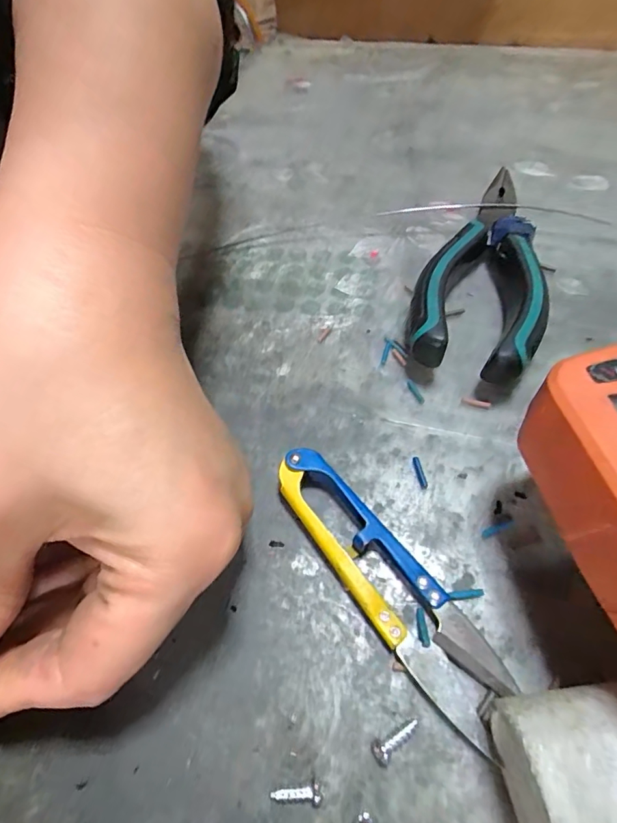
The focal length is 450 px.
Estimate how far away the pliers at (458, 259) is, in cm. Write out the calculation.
Opposite edges: (492, 180), (441, 362)
Real size across the line of sight: about 8.9 cm
Apparent size = sqrt((492 - 441)^2 + (362 - 180)^2) = 189 px
Distance = focal length * real size / apparent size = 450 * 8.9 / 189 = 21.2 cm
